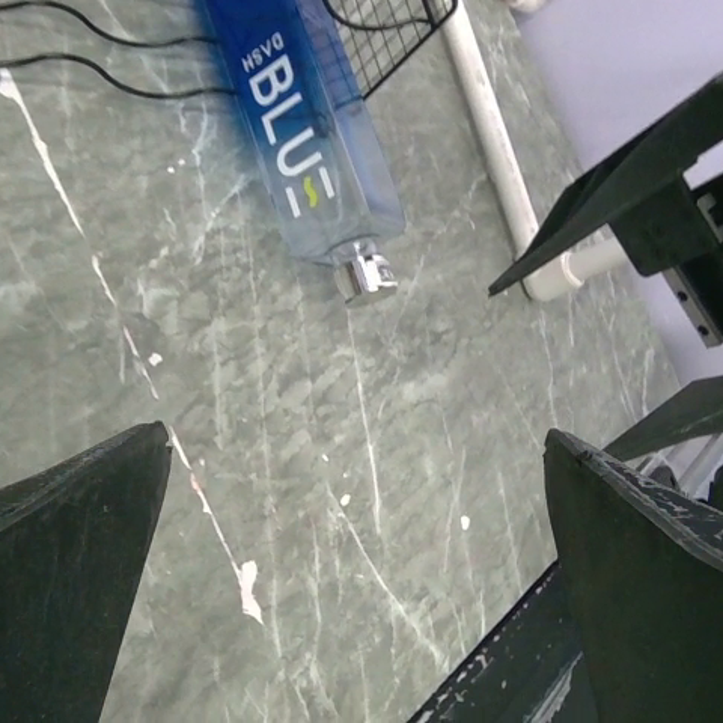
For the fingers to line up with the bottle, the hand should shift 0.03 m to the left.
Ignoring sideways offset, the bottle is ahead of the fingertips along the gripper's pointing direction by 0.24 m.
